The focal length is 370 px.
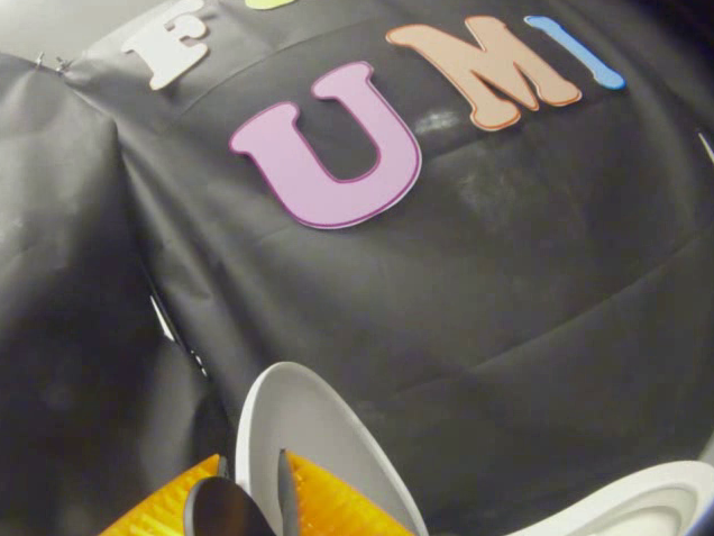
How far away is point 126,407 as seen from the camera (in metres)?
0.36

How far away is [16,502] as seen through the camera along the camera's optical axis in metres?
0.16

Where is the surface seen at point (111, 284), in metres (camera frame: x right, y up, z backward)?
(-0.351, -0.019, -0.447)

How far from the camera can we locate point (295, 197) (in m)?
0.65

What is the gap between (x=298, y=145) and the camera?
650 millimetres

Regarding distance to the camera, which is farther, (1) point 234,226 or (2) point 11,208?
(1) point 234,226

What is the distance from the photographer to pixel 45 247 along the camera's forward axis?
1.174 feet

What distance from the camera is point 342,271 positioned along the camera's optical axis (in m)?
0.63

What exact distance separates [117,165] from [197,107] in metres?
0.23

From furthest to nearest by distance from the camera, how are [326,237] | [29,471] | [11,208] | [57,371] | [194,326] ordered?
1. [326,237]
2. [194,326]
3. [11,208]
4. [57,371]
5. [29,471]

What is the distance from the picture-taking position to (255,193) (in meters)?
0.66

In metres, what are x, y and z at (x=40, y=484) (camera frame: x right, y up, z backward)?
(-0.301, -0.247, -0.200)

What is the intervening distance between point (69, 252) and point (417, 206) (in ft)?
1.79

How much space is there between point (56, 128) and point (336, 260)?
65.5cm

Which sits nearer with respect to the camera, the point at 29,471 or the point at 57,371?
the point at 29,471

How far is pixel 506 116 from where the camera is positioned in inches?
23.54

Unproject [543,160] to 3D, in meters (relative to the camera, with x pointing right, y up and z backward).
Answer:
(0.358, 0.232, -0.591)

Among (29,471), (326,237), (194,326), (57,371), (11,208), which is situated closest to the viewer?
(29,471)

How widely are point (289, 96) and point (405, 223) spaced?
0.36 m

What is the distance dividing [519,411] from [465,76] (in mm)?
692

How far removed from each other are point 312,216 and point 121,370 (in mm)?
427

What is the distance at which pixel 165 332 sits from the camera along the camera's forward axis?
1.713ft
